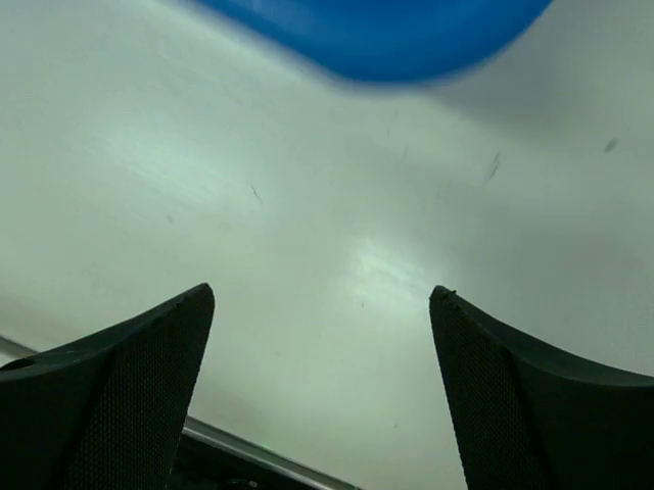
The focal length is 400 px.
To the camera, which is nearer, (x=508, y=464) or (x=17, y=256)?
(x=508, y=464)

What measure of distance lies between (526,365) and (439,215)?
206 millimetres

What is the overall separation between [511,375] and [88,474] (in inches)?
3.35

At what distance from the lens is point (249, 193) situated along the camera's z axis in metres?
0.28

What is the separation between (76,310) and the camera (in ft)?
1.14

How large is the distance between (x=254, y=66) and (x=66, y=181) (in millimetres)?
170

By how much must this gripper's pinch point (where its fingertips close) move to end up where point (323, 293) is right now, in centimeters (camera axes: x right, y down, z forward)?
(-0.4, 2.1, 16.2)

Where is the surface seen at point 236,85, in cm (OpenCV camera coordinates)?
(-6.3, -10.0, 25.4)

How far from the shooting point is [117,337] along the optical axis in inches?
3.63

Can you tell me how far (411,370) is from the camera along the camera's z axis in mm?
332

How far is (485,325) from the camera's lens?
102 mm

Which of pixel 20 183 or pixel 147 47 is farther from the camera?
pixel 20 183

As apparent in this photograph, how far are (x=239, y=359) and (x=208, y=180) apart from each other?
0.16m

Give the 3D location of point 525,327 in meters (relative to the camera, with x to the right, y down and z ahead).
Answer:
(0.144, 0.065, 0.303)

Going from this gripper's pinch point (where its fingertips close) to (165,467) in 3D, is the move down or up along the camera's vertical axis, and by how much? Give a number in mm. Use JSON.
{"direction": "down", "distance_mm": 42}

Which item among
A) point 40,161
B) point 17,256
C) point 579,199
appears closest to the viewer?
point 579,199

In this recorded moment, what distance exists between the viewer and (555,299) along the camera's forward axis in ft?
0.95

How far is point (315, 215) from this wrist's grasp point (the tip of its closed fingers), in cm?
14.1

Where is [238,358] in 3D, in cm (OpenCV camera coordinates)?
(-8.5, 10.2, 34.9)

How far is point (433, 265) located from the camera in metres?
0.29

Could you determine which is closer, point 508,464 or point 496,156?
point 508,464

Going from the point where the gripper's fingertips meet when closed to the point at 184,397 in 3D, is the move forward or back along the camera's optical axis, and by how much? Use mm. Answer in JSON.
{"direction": "back", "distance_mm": 28}

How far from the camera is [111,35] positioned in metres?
0.25

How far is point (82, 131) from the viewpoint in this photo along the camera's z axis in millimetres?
278

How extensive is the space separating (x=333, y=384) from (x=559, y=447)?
0.30 metres

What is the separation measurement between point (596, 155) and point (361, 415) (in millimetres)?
277

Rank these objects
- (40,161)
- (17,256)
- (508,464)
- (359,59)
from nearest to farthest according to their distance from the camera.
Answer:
(508,464)
(359,59)
(40,161)
(17,256)
